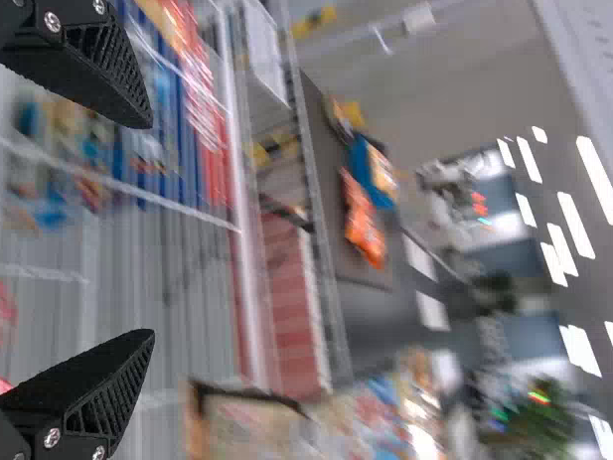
- the spot at (399, 113) distance from lens (cm): 189.2
- the spot at (202, 403) depth (from camera) (cm): 30.5
- the spot at (38, 138) depth estimate (cm): 41.6
- further back: the spot at (190, 422) or the spot at (374, 252): spot at (374, 252)
